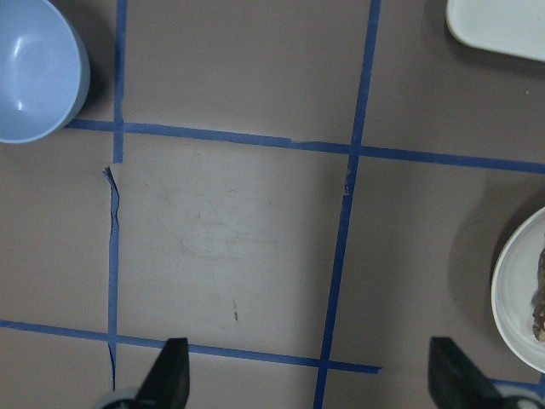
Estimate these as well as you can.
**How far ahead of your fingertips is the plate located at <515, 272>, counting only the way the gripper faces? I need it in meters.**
0.241 meters

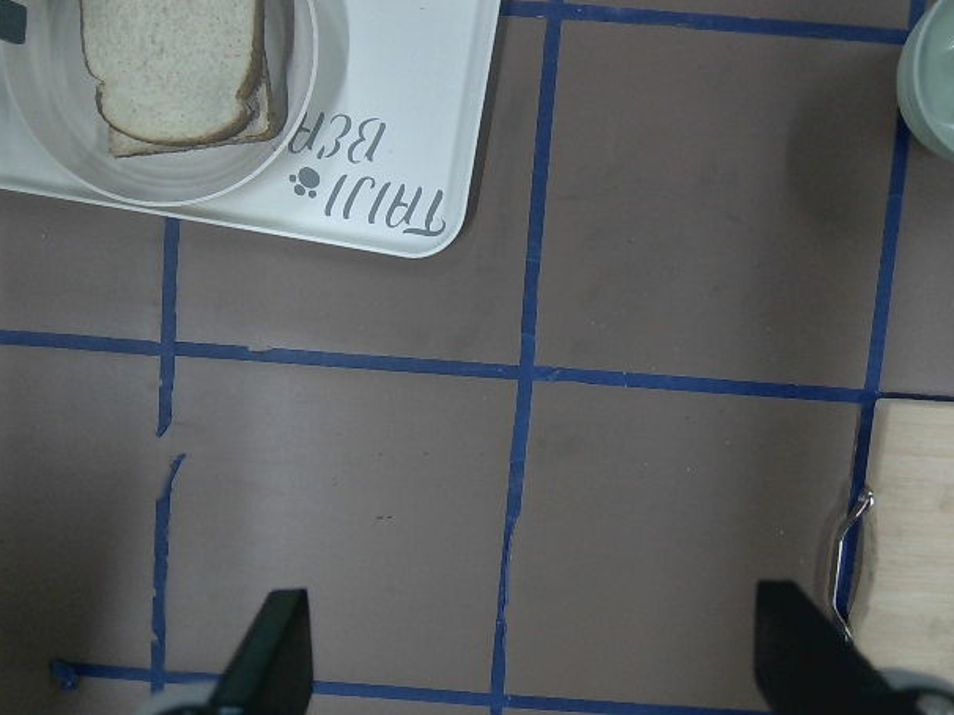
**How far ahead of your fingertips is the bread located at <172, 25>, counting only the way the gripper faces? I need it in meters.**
0.299 meters

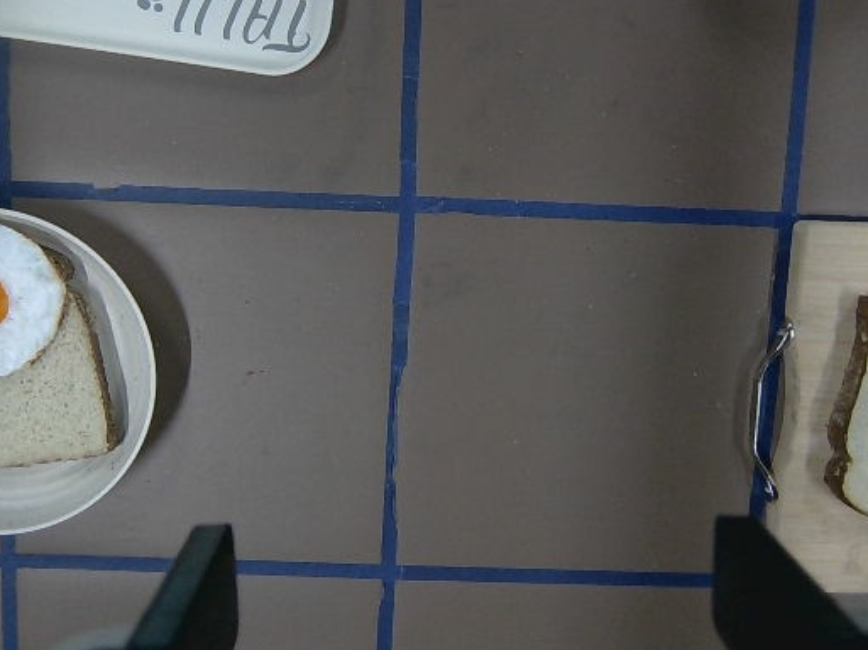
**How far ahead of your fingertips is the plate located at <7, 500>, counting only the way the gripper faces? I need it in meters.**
0.315 meters

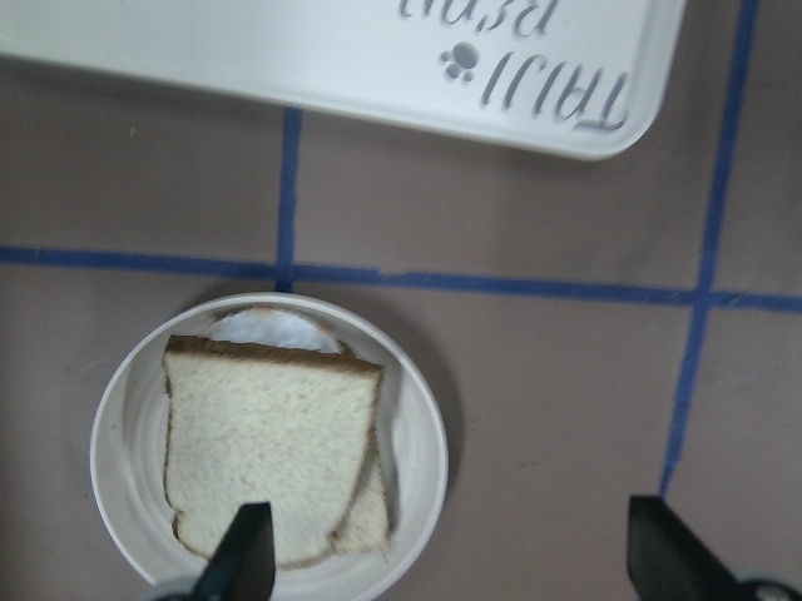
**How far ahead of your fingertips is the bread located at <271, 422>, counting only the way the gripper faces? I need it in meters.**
0.141 meters

